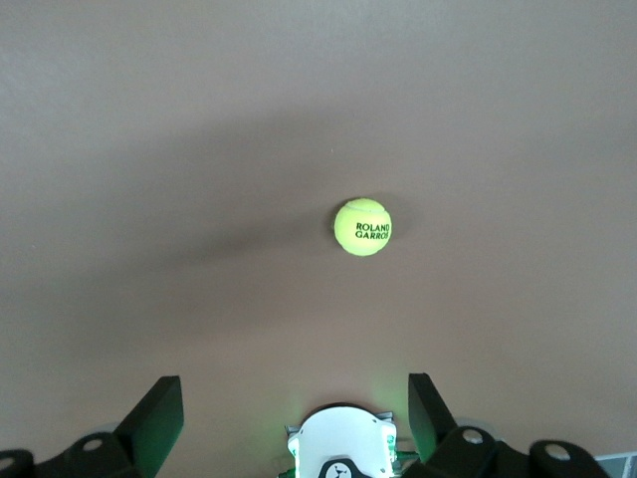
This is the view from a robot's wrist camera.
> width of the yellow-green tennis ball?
6.6 centimeters
